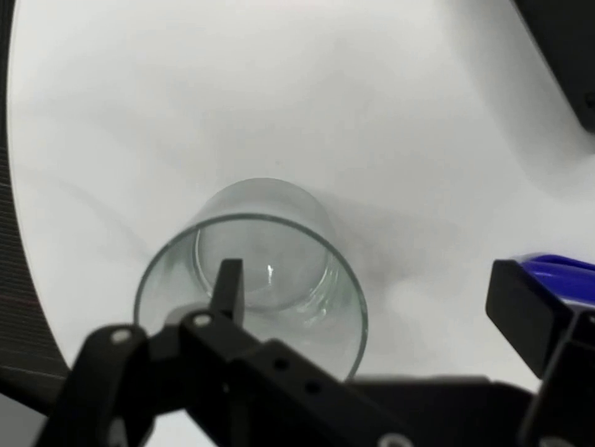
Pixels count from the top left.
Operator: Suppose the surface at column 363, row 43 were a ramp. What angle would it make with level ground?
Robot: 0°
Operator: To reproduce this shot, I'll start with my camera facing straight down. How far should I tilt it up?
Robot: 14°
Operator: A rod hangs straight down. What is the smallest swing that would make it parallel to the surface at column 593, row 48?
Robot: 5°
